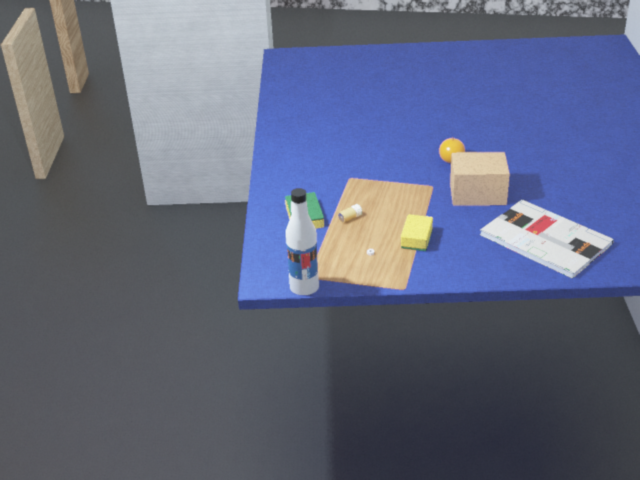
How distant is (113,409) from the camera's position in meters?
2.644

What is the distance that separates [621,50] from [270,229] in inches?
52.58

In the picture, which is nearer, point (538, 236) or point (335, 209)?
point (538, 236)

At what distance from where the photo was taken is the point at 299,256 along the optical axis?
1818 millimetres

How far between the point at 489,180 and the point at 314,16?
10.079 feet

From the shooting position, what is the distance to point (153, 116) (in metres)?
3.273

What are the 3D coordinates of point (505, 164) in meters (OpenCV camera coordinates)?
(0.422, -0.172, 2.094)

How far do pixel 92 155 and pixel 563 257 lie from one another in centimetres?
242.3

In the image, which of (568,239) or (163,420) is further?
(163,420)

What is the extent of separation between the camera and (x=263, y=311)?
9.744 feet

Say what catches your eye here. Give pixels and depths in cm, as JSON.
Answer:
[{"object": "box", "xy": [479, 178], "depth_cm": 207.3}, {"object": "book", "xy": [547, 238], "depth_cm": 198.1}]

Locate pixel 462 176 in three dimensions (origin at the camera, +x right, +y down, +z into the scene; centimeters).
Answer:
(32.1, -14.3, 207.2)

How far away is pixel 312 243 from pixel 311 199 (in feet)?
1.038

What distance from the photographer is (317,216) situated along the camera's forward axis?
2055mm

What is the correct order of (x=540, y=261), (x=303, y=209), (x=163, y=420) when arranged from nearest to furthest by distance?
1. (x=303, y=209)
2. (x=540, y=261)
3. (x=163, y=420)

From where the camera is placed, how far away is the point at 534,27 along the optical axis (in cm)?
469.7

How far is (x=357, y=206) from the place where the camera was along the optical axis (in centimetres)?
208.4

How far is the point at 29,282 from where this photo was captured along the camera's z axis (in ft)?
10.310
